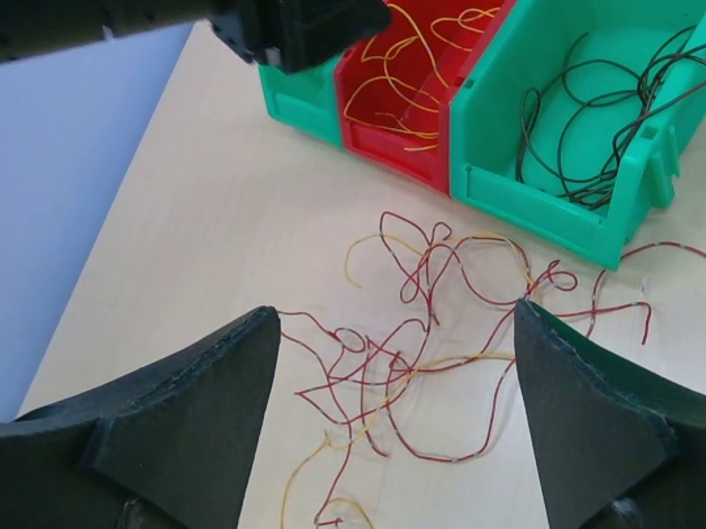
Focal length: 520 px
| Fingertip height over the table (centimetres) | 18.2 |
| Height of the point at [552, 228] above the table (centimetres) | 3.6 |
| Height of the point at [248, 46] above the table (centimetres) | 17.8 |
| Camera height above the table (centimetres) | 30.3 |
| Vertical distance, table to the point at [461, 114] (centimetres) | 7.7 |
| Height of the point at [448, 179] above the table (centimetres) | 4.1 |
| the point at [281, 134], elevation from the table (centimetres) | 0.0 |
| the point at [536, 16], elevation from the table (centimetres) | 6.9 |
